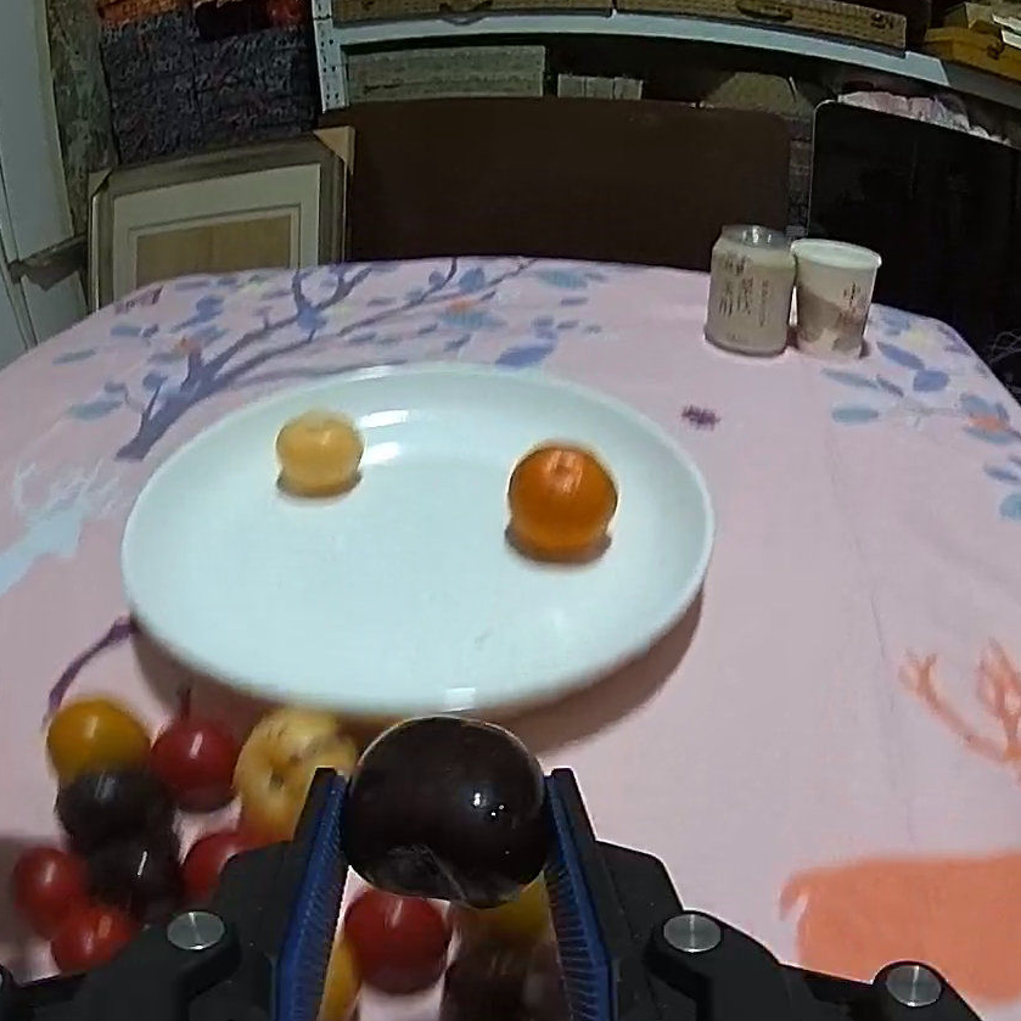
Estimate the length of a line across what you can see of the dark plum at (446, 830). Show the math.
Physical size: about 2.8 cm
Edge pixels: (434, 900), (467, 719)
Apparent size = sqrt((467 - 434)^2 + (900 - 719)^2) = 184 px
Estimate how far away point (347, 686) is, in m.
0.270
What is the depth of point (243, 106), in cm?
132.1
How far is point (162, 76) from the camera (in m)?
1.302
